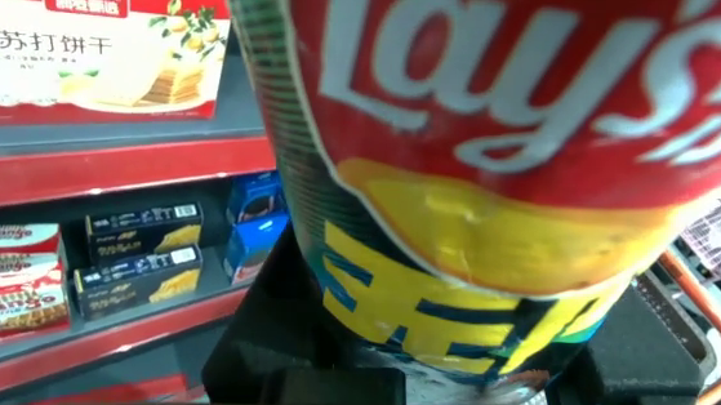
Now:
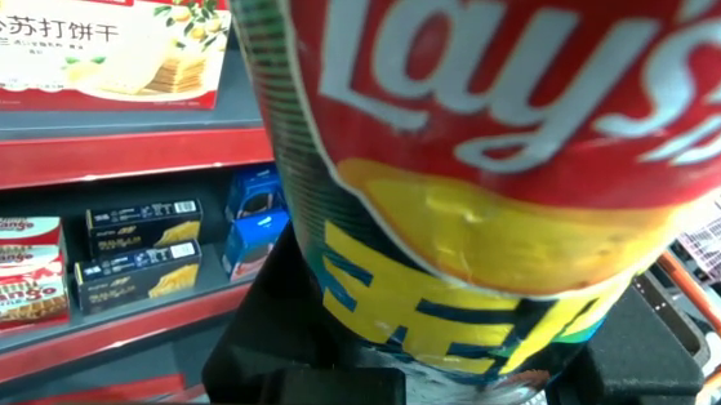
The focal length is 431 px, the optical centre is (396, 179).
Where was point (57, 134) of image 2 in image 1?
[51, 149]
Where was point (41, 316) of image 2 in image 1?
[42, 324]
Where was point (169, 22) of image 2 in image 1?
[165, 33]
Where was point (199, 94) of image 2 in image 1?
[197, 104]
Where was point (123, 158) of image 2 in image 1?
[120, 171]
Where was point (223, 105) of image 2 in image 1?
[223, 114]
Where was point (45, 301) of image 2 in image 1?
[45, 309]
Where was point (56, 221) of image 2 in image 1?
[54, 228]
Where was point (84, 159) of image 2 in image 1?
[80, 173]
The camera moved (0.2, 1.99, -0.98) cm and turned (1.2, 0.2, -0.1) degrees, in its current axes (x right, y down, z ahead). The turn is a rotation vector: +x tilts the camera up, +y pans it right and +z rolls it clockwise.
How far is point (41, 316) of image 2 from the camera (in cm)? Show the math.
In image 1: (42, 324)
Lens distortion: small
Without the rotation = (42, 324) rotated by (-1.2, -0.2, 0.1) degrees = (37, 334)
Shift in y = 334 - 316 = 18 px
Pixels from centre = 334 - 179 = 155 px
Depth = (focal length * move down - pixels from centre * move ahead) / shift = (431 * 1.99 - 155 * (-0.98)) / 18 = (857.69 - (-151.9)) / 18 = 1009.59 / 18 = 56.1 cm
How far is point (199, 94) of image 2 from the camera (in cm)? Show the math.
In image 1: (197, 104)
Lens distortion: small
Without the rotation = (197, 104) rotated by (-1.2, -0.2, 0.1) degrees = (196, 113)
Shift in y = 113 - 94 = 19 px
Pixels from centre = 113 - 179 = -66 px
Depth = (focal length * move down - pixels from centre * move ahead) / shift = (431 * 1.99 - (-66) * (-0.98)) / 19 = (857.69 - 64.68) / 19 = 793.01 / 19 = 41.7 cm
